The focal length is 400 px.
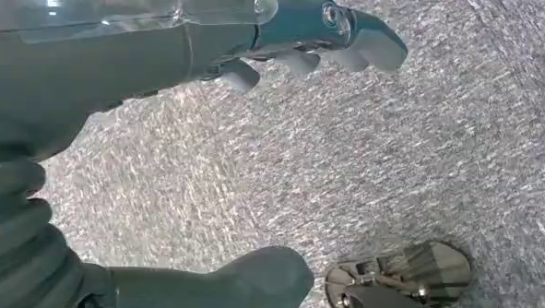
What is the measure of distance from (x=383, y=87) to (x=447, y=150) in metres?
0.140

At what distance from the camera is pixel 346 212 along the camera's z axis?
62.9 cm

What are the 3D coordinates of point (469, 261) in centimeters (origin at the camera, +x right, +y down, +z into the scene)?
(28.5, 15.6, 53.9)

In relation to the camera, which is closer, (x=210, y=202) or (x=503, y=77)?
(x=503, y=77)

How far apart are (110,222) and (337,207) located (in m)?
0.512

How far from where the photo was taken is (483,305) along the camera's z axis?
0.528 m

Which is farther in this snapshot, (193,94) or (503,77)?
(193,94)

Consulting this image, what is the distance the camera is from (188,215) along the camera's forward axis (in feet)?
2.560

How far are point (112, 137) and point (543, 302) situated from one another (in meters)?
0.844

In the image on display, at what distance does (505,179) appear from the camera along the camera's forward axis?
0.520 m

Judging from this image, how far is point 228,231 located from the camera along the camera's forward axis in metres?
0.737

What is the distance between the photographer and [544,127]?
1.636ft

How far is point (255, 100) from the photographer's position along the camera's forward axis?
0.716 meters

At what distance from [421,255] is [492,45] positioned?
1.057 feet

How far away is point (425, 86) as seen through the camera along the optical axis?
1.892ft

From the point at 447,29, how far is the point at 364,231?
33.6 centimetres

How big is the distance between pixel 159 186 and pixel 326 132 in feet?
1.215

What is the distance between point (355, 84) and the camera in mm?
629

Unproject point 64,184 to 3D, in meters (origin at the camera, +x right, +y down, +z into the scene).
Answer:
(-0.468, 0.070, 0.952)

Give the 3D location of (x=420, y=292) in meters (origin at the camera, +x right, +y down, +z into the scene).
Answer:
(0.214, 0.202, 0.550)
